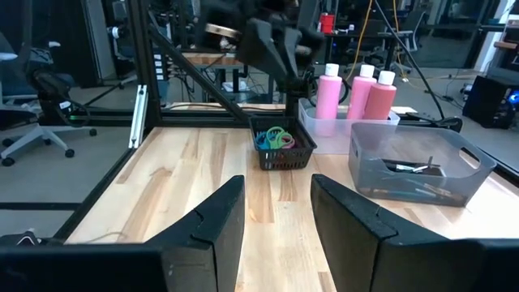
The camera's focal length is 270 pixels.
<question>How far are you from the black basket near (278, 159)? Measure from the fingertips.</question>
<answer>about 378 mm</answer>
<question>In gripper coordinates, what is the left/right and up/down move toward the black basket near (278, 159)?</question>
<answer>26 mm to the right; 138 mm down</answer>
